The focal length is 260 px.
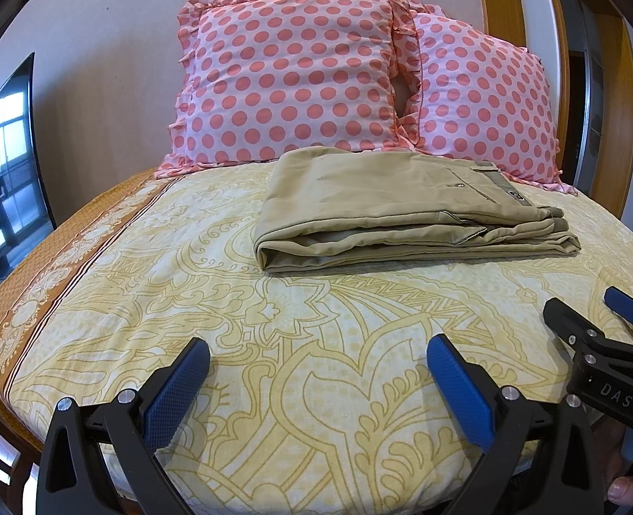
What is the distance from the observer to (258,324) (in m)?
0.13

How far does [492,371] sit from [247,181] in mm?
330

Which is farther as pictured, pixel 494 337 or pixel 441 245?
pixel 441 245

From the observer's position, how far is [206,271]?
0.16 m

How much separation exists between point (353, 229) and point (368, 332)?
67 mm

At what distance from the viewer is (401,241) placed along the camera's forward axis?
0.16 metres

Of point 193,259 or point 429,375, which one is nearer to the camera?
point 429,375

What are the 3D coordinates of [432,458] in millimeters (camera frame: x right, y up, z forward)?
(43, -74, 69)

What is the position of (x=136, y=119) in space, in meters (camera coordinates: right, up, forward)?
(-0.463, 0.360, 0.489)

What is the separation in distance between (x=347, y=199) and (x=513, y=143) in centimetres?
44.7

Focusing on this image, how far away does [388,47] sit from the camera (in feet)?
1.26

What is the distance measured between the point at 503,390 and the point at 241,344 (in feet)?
0.37

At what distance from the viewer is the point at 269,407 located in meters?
0.09

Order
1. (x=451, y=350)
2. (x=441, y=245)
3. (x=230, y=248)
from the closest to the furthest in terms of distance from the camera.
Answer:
1. (x=451, y=350)
2. (x=441, y=245)
3. (x=230, y=248)

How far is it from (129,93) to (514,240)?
0.82 meters

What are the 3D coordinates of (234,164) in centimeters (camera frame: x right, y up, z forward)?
(-15.0, 17.0, 44.4)

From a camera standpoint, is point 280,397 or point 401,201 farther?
point 401,201

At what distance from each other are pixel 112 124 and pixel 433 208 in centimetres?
78.1

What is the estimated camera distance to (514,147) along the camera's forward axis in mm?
383

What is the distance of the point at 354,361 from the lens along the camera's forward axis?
10.9 centimetres

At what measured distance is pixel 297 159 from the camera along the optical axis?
1.076 feet

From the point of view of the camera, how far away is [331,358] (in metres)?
0.11

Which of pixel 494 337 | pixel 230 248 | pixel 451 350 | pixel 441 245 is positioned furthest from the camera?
pixel 230 248
